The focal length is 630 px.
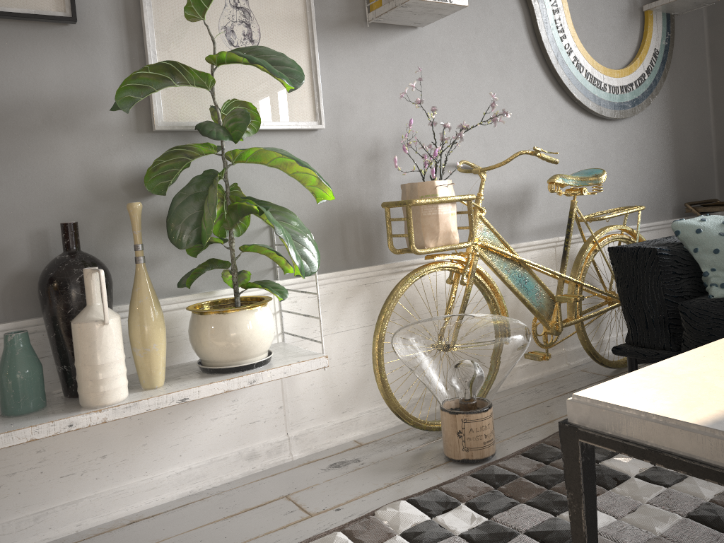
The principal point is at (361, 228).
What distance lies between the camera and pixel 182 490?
187 cm

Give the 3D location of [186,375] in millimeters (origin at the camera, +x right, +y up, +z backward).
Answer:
(-488, -408, -1736)

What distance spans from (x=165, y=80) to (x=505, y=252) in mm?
1354

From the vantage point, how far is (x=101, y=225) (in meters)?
1.78

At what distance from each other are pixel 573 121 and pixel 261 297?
181 centimetres

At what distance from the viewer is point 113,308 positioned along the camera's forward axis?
1765 mm

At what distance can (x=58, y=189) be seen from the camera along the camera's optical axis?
1718mm

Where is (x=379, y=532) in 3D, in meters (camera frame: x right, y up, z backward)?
(0.04, -0.75, -1.54)

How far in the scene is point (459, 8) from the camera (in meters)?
2.22

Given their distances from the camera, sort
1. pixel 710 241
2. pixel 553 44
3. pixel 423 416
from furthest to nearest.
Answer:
pixel 553 44 > pixel 423 416 > pixel 710 241

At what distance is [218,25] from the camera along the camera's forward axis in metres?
1.96

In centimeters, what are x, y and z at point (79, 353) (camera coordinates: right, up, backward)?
(-67, -30, -149)

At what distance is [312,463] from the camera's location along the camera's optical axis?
6.65ft

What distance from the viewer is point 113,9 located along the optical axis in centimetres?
181

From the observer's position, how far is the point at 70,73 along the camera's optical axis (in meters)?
1.74

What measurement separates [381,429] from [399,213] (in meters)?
0.79

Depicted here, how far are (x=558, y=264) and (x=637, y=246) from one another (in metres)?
0.58

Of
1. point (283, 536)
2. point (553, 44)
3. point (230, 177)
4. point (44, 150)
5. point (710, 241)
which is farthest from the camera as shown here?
point (553, 44)

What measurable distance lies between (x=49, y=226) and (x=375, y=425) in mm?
1275

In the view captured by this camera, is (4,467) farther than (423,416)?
No

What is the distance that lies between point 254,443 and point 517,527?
2.93 feet

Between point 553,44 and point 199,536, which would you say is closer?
point 199,536
